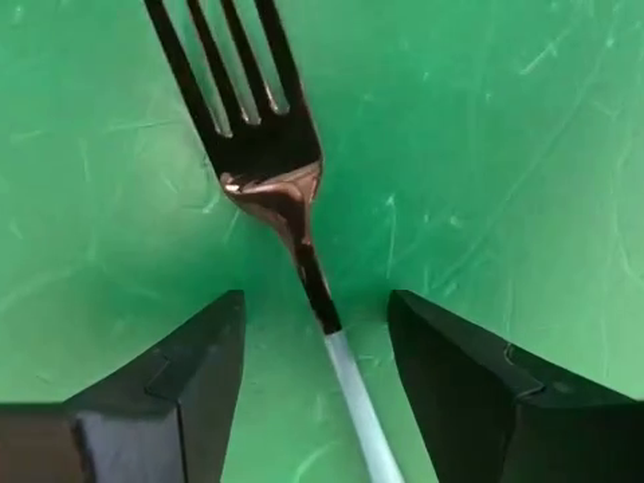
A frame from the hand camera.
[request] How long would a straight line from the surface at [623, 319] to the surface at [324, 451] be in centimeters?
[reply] 9 centimeters.
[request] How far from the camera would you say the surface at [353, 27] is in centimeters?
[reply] 10 centimeters.
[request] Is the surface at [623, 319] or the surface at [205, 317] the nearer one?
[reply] The surface at [205, 317].
